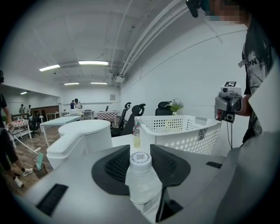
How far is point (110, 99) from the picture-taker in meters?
5.73

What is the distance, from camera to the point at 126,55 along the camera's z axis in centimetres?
223.5

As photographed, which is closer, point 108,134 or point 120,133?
point 108,134

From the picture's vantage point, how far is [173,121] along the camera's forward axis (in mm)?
403

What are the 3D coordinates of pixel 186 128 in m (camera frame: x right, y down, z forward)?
(0.318, 0.109, 0.398)

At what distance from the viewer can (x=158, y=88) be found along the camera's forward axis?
164.8cm

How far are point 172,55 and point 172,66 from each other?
1.009 feet

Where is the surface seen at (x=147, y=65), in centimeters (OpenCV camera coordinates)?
(27.4, -159.7, 197.4)

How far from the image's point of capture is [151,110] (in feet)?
6.57

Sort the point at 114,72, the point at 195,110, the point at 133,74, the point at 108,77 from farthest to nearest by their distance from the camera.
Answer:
the point at 108,77 > the point at 114,72 > the point at 133,74 > the point at 195,110

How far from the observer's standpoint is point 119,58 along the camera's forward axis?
279.3 centimetres

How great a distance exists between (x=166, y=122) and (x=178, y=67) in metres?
1.33

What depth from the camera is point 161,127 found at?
1.290ft

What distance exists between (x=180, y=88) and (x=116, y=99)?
5681mm

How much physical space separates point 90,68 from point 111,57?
1.67 meters

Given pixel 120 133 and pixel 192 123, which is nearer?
pixel 192 123

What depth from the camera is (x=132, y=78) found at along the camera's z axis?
3176 mm
